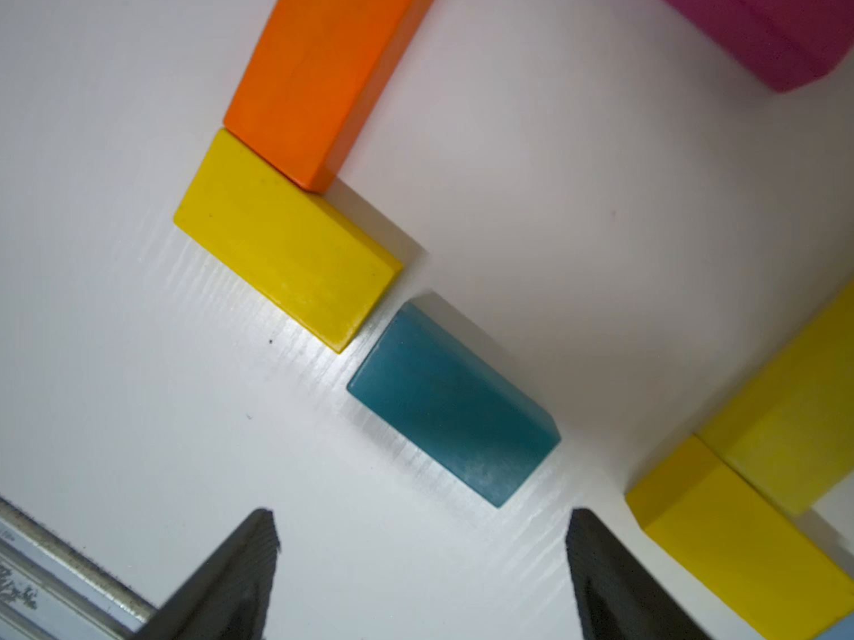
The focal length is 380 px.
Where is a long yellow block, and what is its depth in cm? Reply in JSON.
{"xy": [271, 228], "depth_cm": 10.6}
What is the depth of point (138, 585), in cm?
15.5
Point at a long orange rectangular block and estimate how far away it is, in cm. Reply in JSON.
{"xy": [334, 40], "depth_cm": 9.7}
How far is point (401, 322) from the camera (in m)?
0.11
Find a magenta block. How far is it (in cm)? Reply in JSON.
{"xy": [789, 31], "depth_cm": 8.5}
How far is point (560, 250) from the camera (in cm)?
11.2
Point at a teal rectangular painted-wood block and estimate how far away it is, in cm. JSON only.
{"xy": [421, 380], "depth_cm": 11.0}
